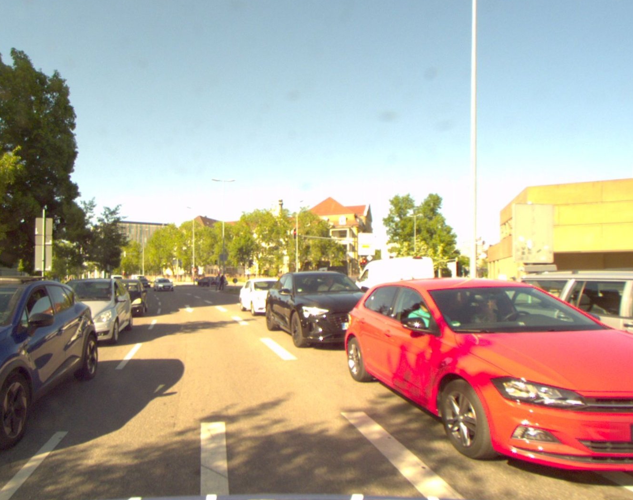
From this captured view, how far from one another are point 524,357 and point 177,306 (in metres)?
21.1

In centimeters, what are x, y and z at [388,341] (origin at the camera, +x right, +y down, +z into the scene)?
(73, 105, 516)

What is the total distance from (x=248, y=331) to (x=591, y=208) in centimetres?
2970

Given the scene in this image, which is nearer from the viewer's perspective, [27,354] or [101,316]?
[27,354]

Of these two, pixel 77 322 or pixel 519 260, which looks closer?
pixel 77 322

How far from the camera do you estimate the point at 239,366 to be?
772 cm

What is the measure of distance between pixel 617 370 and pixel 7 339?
5.22 meters

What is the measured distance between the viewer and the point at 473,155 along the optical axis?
15643 mm

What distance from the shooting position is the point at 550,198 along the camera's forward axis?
1374 inches

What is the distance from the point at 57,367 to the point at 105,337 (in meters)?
4.39

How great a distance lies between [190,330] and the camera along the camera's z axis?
1270cm

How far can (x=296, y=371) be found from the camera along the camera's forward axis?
747 cm

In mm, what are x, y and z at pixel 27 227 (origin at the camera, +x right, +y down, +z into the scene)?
(-23141, -1957, 30414)

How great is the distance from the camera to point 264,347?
9.70 meters

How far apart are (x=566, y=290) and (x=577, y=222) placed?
99.8 feet

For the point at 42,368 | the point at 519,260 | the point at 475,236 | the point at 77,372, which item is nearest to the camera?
the point at 42,368

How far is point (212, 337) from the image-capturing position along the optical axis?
11386mm

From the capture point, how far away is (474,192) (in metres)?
15.8

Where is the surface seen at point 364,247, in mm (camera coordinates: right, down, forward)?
(4453, -153, 49886)

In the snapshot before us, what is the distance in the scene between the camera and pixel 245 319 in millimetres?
15751

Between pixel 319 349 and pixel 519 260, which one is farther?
pixel 519 260

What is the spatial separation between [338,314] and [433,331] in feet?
11.6

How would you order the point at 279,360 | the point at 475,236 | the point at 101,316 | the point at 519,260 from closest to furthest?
the point at 279,360
the point at 101,316
the point at 519,260
the point at 475,236
